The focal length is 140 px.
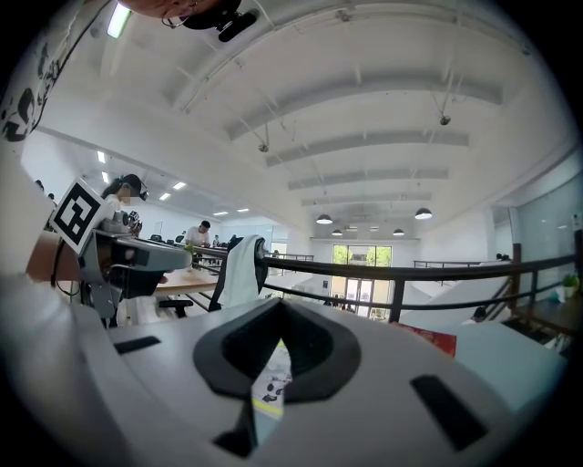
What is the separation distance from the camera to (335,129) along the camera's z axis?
2.60 metres

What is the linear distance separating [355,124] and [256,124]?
211.9 centimetres

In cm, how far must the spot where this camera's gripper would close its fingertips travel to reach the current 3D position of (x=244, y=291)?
70.8

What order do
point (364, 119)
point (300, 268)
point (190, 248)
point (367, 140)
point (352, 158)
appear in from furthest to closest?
point (352, 158) > point (367, 140) > point (364, 119) > point (190, 248) > point (300, 268)

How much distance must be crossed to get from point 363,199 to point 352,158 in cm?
201.8

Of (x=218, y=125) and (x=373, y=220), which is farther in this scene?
(x=373, y=220)

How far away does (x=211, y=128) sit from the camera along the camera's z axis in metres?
2.37

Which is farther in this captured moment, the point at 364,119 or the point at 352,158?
the point at 352,158

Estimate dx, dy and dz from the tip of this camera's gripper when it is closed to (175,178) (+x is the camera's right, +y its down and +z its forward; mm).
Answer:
(-2038, -1062, 1932)

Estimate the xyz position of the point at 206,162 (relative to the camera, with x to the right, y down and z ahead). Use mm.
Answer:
(-1651, -1451, 2437)

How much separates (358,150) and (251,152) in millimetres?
2804

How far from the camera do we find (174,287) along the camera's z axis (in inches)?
30.14

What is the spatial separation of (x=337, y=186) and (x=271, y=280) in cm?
399.5

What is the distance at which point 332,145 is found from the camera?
3029 mm

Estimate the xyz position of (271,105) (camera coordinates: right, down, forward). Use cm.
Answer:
(-26.5, -236.5, 200.6)

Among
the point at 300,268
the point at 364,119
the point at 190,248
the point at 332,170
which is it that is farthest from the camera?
the point at 332,170

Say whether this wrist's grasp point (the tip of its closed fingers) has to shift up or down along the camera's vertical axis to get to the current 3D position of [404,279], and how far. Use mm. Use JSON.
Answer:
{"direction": "down", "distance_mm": 220}

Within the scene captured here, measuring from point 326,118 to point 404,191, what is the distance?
4.05m

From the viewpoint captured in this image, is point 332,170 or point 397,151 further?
point 332,170

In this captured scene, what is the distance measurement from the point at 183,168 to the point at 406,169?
5.78 meters

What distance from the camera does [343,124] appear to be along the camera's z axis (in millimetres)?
2415

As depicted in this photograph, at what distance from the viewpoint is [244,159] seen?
3.29 m

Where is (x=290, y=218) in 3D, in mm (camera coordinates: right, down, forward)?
(145, -549, 5179)

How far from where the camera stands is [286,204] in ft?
16.41

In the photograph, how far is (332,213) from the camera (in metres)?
6.22

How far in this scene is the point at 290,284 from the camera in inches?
196.61

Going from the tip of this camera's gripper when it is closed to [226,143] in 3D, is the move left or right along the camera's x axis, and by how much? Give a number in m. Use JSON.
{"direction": "left", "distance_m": 1.390}
